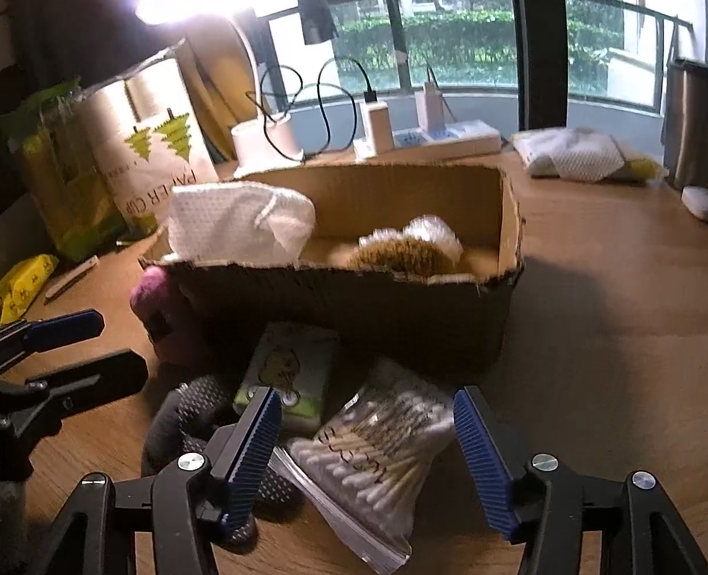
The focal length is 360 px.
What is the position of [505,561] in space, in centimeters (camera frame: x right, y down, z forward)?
(6.6, 12.1, 11.2)

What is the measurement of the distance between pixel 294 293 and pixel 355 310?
0.036 meters

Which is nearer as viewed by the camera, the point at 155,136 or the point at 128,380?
the point at 128,380

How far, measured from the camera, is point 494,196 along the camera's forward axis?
24.8 cm

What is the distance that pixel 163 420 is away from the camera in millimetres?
167

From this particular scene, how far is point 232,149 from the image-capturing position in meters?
0.556

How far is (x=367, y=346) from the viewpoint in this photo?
21.6 cm

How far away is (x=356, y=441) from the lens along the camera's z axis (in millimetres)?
144

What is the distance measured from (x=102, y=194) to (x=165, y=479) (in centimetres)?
48.8

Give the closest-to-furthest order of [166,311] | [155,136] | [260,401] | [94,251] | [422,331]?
[260,401] → [422,331] → [166,311] → [155,136] → [94,251]

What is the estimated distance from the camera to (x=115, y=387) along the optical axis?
0.373 feet

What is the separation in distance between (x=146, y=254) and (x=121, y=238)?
246 millimetres

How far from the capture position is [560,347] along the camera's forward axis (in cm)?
19.1

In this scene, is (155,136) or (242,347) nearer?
(242,347)

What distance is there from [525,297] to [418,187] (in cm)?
11.6

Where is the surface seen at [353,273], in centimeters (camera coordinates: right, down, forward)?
(0.0, -0.7, 17.2)

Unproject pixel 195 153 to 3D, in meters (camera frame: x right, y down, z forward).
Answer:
(-0.206, -0.175, 0.409)

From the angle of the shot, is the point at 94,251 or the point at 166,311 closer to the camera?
the point at 166,311

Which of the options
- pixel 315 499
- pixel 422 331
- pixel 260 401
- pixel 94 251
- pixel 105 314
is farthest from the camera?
pixel 94 251

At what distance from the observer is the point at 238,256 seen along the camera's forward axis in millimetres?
231

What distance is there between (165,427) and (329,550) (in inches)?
4.24

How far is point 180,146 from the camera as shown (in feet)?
1.275

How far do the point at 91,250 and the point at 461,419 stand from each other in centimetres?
53.1
